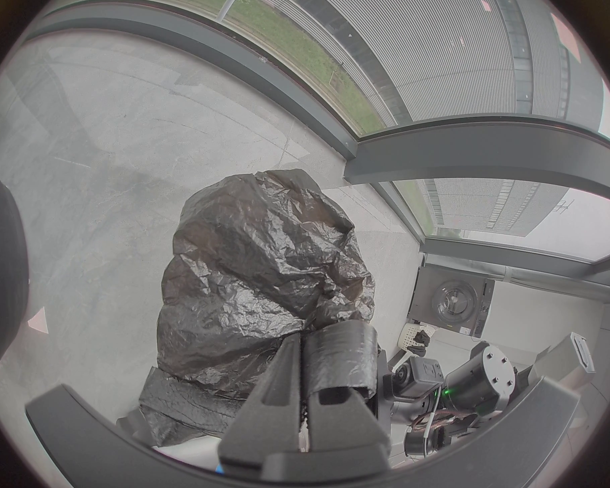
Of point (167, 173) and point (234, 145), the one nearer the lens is point (167, 173).
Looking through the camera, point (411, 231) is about 1.20 m away.
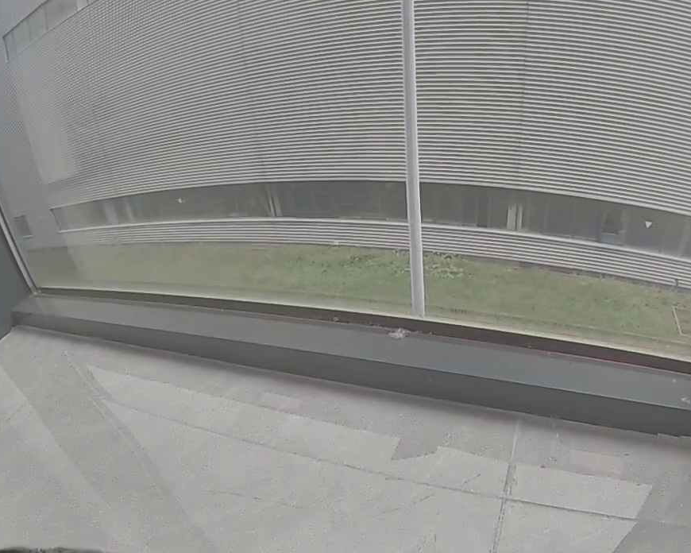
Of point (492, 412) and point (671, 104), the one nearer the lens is point (671, 104).
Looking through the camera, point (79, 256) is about 0.81 m away.
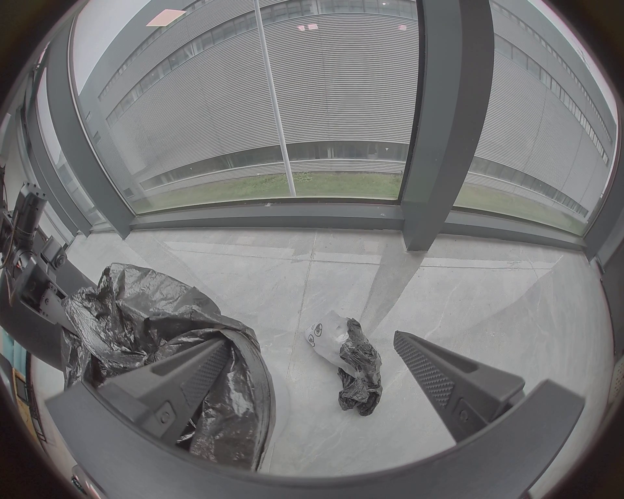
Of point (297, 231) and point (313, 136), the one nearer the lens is point (313, 136).
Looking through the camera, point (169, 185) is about 0.55 m away.
